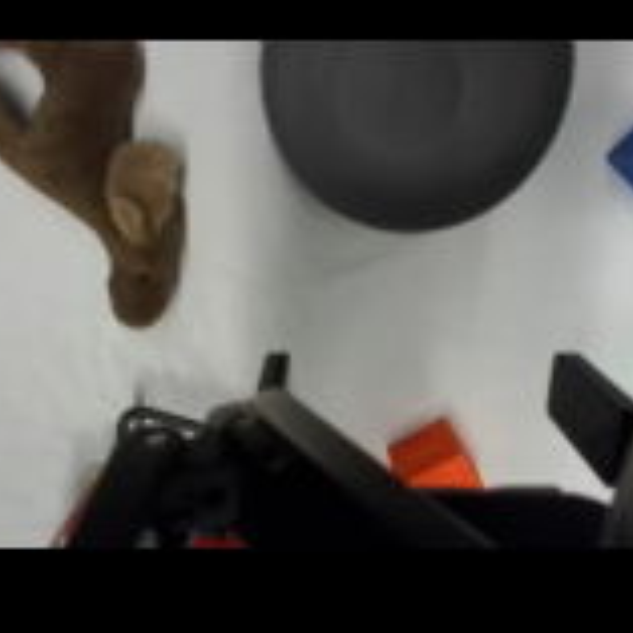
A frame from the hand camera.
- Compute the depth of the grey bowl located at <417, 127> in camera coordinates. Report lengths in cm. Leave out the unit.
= 32.7
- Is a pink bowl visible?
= No.
